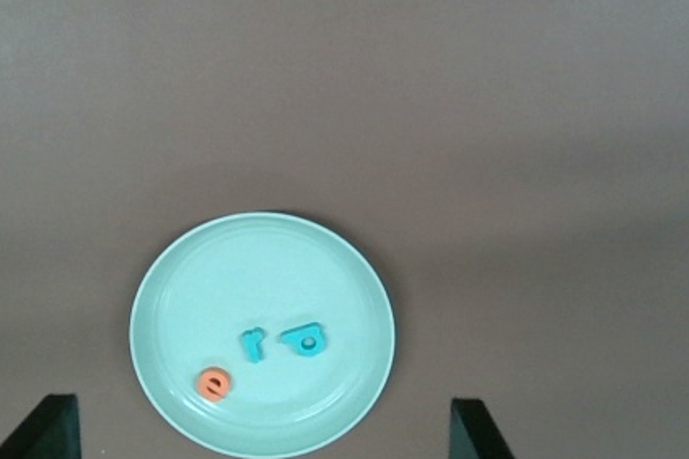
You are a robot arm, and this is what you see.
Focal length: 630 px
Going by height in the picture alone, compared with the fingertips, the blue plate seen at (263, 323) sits higher.
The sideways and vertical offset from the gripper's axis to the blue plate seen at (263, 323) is 1 inch left and 3 inches down.
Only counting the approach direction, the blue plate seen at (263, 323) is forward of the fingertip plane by 13 inches.
